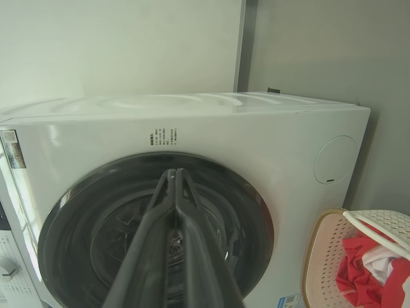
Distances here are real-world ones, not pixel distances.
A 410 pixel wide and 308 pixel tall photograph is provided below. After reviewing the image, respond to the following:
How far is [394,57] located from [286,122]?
245mm

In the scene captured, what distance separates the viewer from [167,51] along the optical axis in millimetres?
883

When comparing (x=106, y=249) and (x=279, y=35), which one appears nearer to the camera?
(x=106, y=249)

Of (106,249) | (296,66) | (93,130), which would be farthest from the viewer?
(296,66)

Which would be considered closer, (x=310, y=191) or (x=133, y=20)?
(x=310, y=191)

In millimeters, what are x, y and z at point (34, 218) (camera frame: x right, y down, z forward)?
(-329, 124, 367)

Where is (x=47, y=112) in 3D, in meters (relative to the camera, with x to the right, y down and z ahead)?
(-0.309, -0.081, 0.390)

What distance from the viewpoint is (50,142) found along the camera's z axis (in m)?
0.337

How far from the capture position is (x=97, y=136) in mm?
353

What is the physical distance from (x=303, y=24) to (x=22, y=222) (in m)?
0.917

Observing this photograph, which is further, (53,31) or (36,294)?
(53,31)

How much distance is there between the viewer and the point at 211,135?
39.9 centimetres

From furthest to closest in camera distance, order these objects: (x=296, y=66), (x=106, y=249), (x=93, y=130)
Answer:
(x=296, y=66), (x=106, y=249), (x=93, y=130)

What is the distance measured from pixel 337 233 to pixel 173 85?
0.784 meters

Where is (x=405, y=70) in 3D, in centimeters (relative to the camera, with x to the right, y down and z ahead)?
(37.0, -15.2, 41.7)

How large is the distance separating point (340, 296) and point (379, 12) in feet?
2.045

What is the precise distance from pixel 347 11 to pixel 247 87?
0.524 m

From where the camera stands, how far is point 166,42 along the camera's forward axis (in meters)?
0.872

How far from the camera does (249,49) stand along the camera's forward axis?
39.34 inches

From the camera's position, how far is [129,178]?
0.377 meters

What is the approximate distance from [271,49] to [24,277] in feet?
3.473

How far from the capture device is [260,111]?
41.5 cm

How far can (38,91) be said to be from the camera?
790 millimetres
